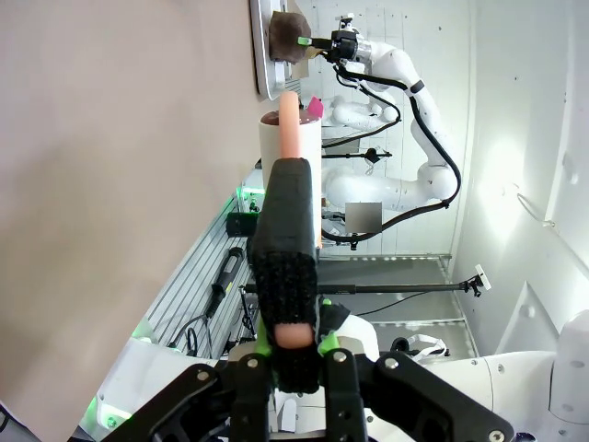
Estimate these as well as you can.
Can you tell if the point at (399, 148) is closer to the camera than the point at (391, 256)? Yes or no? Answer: Yes
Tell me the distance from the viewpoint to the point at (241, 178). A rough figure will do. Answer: 0.67 metres
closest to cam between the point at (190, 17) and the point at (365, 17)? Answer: The point at (190, 17)
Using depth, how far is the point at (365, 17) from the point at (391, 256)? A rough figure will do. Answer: 3.33 metres
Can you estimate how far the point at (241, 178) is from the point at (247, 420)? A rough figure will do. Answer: 0.62 metres
